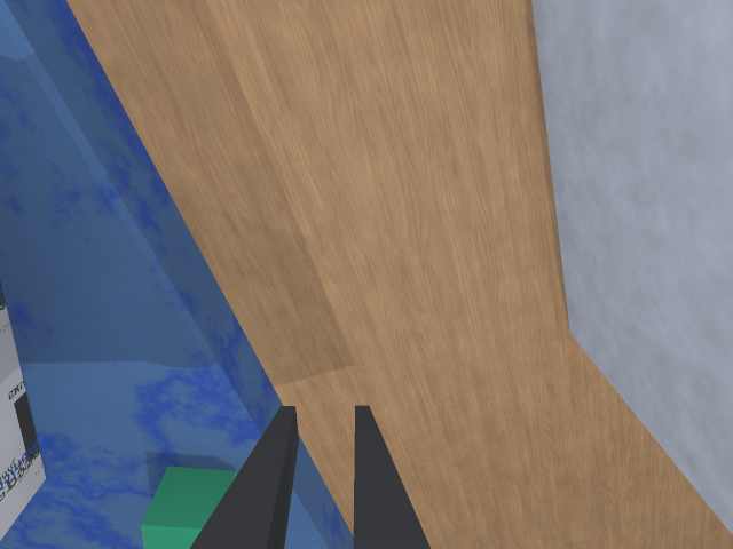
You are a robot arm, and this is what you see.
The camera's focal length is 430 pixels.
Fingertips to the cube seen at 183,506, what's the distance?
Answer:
0.065 m
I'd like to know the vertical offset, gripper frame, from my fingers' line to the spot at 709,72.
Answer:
Up: 0.079 m
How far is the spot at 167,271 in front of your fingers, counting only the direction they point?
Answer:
0.024 m
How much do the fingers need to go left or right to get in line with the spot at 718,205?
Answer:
Right: 0.342 m
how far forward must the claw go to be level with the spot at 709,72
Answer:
0.304 m
